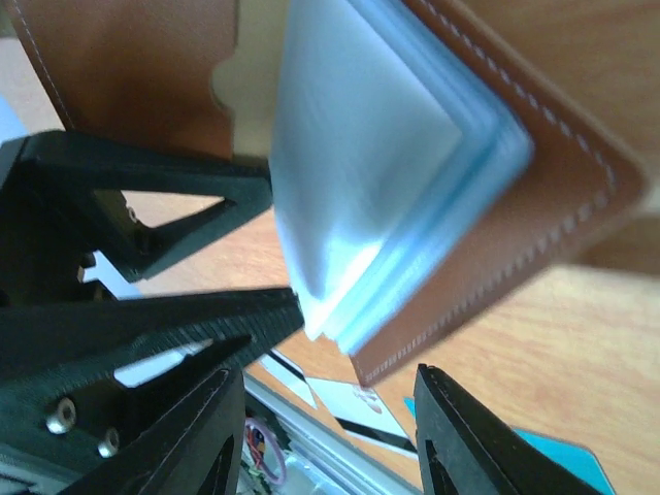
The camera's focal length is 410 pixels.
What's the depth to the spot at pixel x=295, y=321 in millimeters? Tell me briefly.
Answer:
Around 113mm.
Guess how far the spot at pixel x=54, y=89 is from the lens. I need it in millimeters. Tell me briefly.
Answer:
Approximately 129mm.
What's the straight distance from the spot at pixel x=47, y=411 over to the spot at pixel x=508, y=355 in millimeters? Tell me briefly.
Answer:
My estimate is 123mm.
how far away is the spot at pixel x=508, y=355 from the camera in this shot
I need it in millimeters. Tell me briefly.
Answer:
Close to 123mm.
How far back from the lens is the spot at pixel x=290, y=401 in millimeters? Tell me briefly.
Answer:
I'd estimate 360mm.
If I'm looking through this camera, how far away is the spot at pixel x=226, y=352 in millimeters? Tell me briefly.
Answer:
Its depth is about 115mm.
